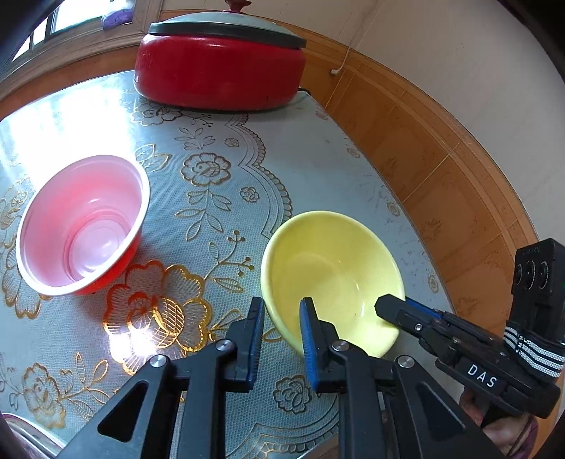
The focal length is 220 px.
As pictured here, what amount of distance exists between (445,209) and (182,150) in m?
0.989

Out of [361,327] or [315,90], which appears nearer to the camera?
[361,327]

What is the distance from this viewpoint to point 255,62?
0.224 meters

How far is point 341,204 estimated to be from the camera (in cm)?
25.6

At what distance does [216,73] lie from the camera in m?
0.220

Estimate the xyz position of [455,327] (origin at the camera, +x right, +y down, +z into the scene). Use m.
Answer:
(0.148, 0.069, 0.130)

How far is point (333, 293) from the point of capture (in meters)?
0.177

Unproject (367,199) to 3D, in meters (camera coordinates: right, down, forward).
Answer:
(0.120, -0.065, 0.282)

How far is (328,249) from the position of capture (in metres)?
0.186

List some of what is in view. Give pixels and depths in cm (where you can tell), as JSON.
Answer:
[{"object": "yellow bowl", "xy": [332, 272], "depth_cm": 18.5}, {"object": "wood-panelled wall", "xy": [441, 170], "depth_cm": 71.8}, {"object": "grey lid", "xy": [229, 22]}]

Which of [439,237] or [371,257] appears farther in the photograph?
[439,237]

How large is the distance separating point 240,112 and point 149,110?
0.151 meters

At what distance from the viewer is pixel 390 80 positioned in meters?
0.789

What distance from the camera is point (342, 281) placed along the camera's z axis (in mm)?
183

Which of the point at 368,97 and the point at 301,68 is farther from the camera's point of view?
the point at 368,97

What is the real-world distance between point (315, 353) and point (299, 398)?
0.306 feet

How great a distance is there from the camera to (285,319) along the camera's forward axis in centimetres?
15.5

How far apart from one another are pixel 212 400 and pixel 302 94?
0.573 metres
